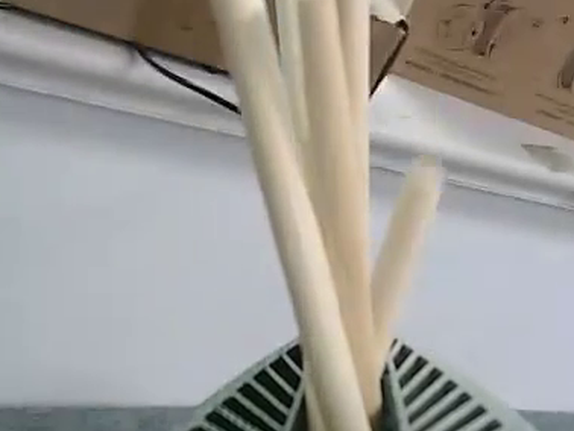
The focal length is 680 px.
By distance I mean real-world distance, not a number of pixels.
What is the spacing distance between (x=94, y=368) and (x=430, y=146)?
0.27 m

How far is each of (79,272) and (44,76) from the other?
143 millimetres

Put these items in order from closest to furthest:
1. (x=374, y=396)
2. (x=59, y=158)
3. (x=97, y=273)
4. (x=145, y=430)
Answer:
(x=374, y=396) < (x=59, y=158) < (x=97, y=273) < (x=145, y=430)

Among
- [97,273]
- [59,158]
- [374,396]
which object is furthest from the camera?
[97,273]

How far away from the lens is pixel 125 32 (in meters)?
0.32

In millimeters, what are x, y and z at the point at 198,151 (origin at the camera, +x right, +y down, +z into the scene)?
(-49, -36, 393)

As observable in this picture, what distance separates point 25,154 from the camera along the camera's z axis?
373 millimetres

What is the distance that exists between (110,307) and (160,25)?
201 millimetres

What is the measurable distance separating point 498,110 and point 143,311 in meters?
0.27

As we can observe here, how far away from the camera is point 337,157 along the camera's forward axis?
113 millimetres

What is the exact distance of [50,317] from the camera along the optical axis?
0.44 m

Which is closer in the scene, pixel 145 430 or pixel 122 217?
pixel 122 217

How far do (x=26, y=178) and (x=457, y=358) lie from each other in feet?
1.19

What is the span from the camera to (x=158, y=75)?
0.33 m

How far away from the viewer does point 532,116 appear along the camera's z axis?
464 mm

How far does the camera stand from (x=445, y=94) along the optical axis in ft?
1.48

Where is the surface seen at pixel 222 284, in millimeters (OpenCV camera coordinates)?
(-42, 46, 457)

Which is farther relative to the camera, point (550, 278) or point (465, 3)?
point (550, 278)

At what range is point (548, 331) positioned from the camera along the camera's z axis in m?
0.57

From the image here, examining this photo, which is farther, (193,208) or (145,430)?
(145,430)

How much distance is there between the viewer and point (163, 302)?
454 mm

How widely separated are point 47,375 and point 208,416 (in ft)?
1.30

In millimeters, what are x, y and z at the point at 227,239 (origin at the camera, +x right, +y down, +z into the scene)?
(-37, 15, 435)
